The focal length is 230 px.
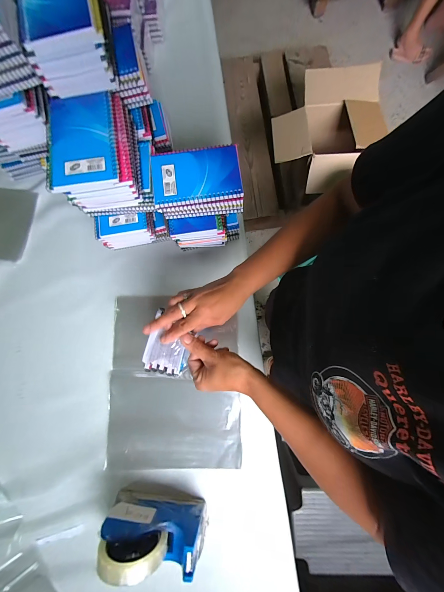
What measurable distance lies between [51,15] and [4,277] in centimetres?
46.1

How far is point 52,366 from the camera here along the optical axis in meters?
0.48

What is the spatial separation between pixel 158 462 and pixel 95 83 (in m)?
0.60

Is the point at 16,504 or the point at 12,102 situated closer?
the point at 12,102

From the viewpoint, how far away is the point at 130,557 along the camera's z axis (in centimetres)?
33.0

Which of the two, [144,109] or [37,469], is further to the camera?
[37,469]

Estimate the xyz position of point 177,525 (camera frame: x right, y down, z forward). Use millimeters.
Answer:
(-70, 367, 368)

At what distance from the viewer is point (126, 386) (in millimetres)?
453

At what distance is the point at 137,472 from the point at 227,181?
0.53 metres

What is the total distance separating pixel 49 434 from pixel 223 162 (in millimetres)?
594

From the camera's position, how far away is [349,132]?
100.9 cm

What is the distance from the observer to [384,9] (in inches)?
57.80

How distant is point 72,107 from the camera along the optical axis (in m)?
0.31

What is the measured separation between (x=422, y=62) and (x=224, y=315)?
2.20m

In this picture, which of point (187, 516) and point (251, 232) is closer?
point (187, 516)

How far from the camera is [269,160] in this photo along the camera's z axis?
1.23m

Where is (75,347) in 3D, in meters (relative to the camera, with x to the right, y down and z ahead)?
(-0.308, 0.108, 0.486)

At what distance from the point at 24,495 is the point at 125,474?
0.20 metres

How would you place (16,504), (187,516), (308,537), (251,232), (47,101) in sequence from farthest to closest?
(251,232) → (308,537) → (16,504) → (187,516) → (47,101)

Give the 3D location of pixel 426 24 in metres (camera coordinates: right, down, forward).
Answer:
(1.250, -1.660, 1.409)

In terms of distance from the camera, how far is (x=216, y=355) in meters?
0.33

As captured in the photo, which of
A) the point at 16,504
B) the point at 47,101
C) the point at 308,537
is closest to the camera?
the point at 47,101

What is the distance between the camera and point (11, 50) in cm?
27.8
